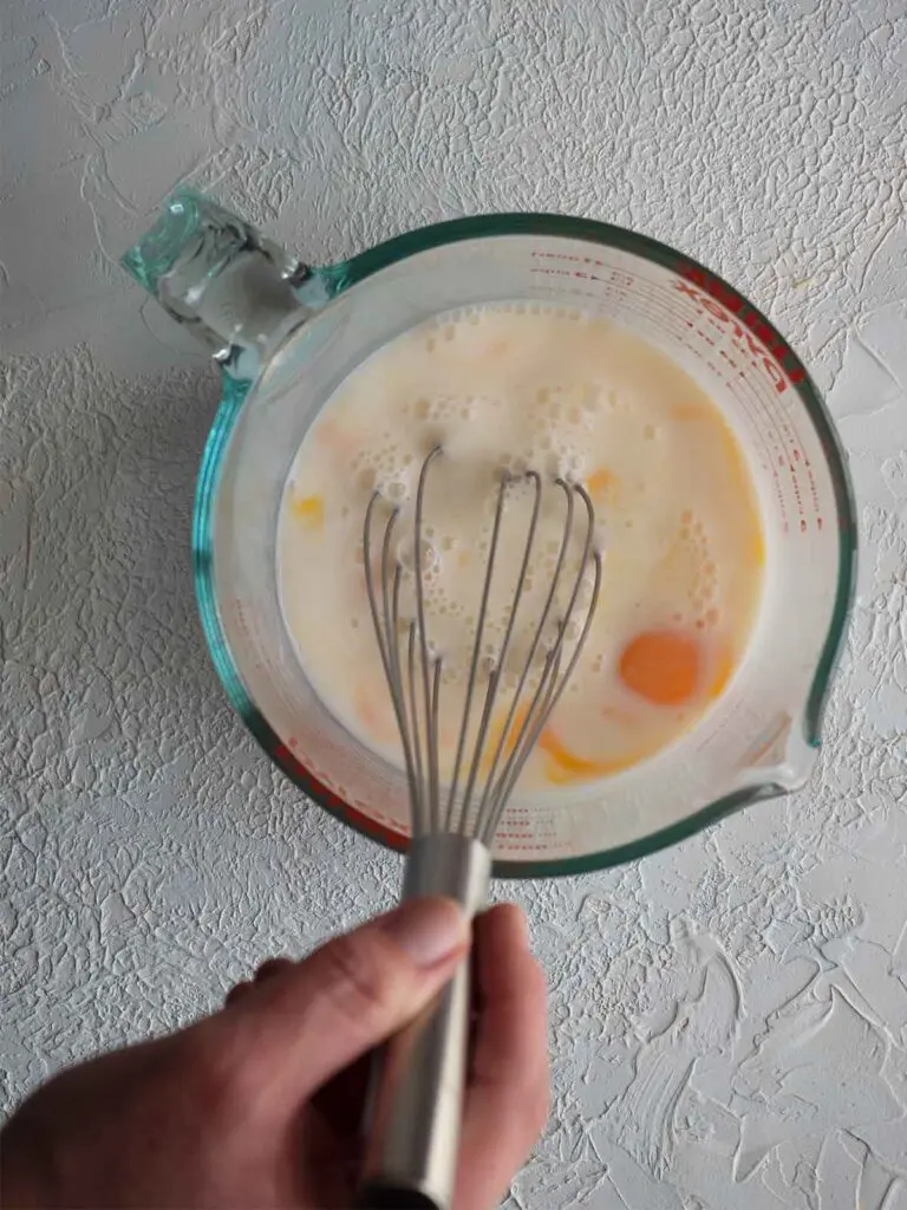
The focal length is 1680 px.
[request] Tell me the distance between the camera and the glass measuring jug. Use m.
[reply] 0.404 m
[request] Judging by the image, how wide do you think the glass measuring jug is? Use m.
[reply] 0.154 m
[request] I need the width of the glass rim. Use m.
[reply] 0.152 m
